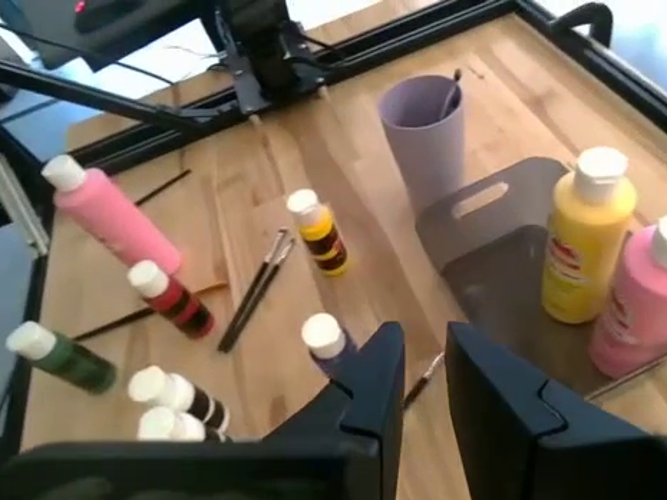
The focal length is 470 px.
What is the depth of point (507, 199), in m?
0.421
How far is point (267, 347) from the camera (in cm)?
44.0
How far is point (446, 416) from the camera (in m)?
0.370
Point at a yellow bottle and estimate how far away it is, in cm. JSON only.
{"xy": [595, 191], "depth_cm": 27.3}
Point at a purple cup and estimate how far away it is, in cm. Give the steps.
Location: (423, 131)
Edge pixels: (394, 154), (462, 128)
Size in pixels = √((462 - 394)² + (154 - 128)²) = 73 px
Physical size ≈ 6.3 cm
Distance = focal length · physical size / size in pixels = 470 · 6.3 / 73 = 40.6 cm
